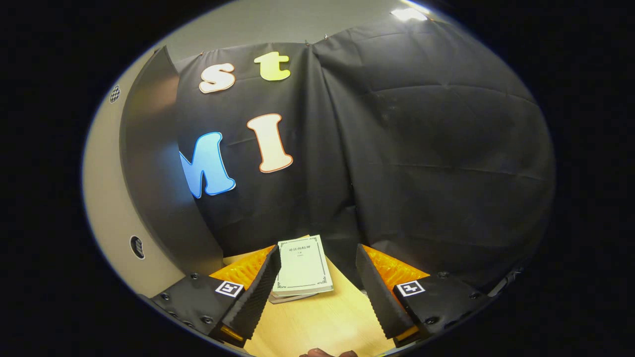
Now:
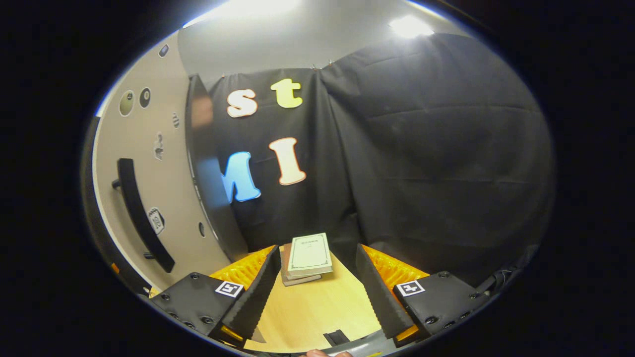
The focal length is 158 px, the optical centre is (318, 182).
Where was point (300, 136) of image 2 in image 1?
[287, 113]
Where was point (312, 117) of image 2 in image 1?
[302, 93]
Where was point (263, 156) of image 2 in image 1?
[239, 137]
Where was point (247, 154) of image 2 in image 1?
[218, 136]
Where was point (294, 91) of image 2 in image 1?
[282, 64]
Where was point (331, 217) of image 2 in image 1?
[325, 211]
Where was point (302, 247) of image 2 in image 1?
[291, 255]
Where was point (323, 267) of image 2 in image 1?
[320, 287]
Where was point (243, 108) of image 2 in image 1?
[218, 82]
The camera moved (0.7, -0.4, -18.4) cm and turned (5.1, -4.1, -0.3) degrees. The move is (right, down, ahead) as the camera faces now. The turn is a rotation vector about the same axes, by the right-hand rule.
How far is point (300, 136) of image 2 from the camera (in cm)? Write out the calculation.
Same point in image 1: (287, 113)
Lens distortion: too large to triangulate
Depth by eye ≈ 90.3 cm
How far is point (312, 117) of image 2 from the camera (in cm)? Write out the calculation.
Same point in image 1: (302, 93)
Lens distortion: too large to triangulate
Depth by eye ≈ 92.4 cm
